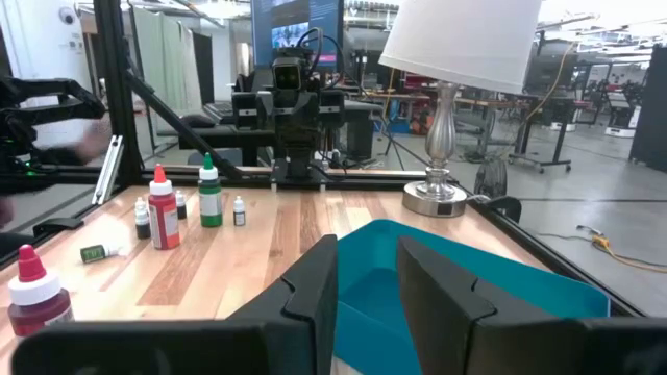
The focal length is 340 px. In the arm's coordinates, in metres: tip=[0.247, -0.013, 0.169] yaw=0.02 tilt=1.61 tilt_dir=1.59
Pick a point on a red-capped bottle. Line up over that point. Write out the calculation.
Red-capped bottle: pixel (40, 307)
Spot straight below the gripper: below the image
Offset right in the image ≈ -0.208 m
Offset up in the image ≈ 0.103 m
Image right, in the arm's axes = (cos(yaw), sin(yaw)) = (cos(0.02), sin(0.02)) = (1.000, 0.020)
Image up, in the arm's axes = (-sin(yaw), cos(yaw)) = (-0.020, 1.000)
Move = offset right × image right + offset up × image up = -0.208 × (1.000, 0.020) + 0.103 × (-0.020, 1.000) = (-0.210, 0.099) m
New position = tip + move = (0.247, -0.013) + (-0.210, 0.099) = (0.037, 0.086) m
Distance to move = √((-0.210)² + 0.099²) = 0.232 m
Lined up to begin with (within 0.02 m)? 0.232 ≥ 0.02, so no
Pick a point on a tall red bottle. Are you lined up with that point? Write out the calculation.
Tall red bottle: pixel (163, 211)
Spot straight below the gripper: below the image
Offset right in the image ≈ -0.229 m
Offset up in the image ≈ 0.332 m
Image right, in the arm's axes = (cos(yaw), sin(yaw)) = (cos(0.02), sin(0.02)) = (1.000, 0.020)
Image up, in the arm's axes = (-sin(yaw), cos(yaw)) = (-0.020, 1.000)
Move = offset right × image right + offset up × image up = -0.229 × (1.000, 0.020) + 0.332 × (-0.020, 1.000) = (-0.236, 0.327) m
New position = tip + move = (0.247, -0.013) + (-0.236, 0.327) = (0.011, 0.314) m
Distance to move = √((-0.236)² + 0.327²) = 0.403 m
Lined up (within 0.02 m)? 0.403 ≥ 0.02, so no
